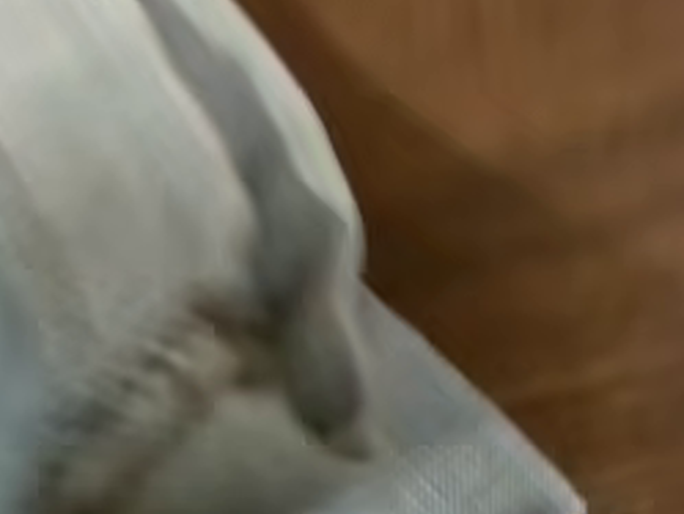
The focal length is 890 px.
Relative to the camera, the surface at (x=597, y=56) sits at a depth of 12 cm.
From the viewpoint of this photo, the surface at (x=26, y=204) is 13 cm away.
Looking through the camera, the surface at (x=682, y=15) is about 11 cm away.
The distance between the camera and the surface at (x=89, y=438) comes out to 13 cm.
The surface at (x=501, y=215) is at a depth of 12 cm.
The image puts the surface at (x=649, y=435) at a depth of 12 cm.
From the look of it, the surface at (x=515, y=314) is 12 cm from the camera.
